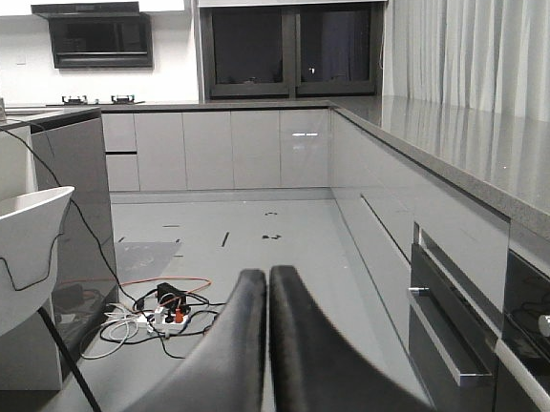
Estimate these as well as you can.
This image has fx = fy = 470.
the spot at (454, 91) distance to camera ... 2.8 meters
pixel of the drawers ... (449, 333)
depth to the spot at (347, 3) ... 4.3 meters
